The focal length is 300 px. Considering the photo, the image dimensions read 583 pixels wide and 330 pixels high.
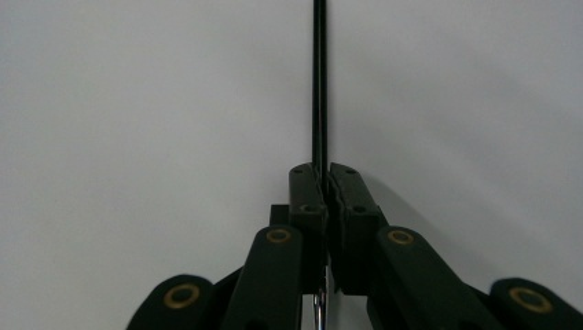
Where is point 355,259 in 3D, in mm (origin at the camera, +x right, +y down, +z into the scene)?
(16, 23, 73)

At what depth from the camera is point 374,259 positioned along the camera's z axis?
6.9 centimetres

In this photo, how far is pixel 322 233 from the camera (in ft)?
0.244

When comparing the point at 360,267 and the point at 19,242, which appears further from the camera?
the point at 19,242

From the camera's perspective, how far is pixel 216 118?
0.123 metres

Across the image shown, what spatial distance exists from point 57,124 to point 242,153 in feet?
0.285

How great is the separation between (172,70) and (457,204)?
0.412 ft

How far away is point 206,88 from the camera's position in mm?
126

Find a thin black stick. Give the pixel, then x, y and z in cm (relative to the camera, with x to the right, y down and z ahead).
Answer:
(318, 83), at (1.1, -3.3, 12.0)

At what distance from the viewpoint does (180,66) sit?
13.0 cm

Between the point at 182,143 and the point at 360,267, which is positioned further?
the point at 182,143

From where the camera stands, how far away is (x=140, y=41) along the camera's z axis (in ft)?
0.446

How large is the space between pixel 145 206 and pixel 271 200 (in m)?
0.052

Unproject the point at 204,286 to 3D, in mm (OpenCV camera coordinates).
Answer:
(-16, 23, 56)

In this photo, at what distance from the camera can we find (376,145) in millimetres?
112

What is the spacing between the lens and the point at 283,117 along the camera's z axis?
4.69 inches

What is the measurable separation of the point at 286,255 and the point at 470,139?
8.5 cm
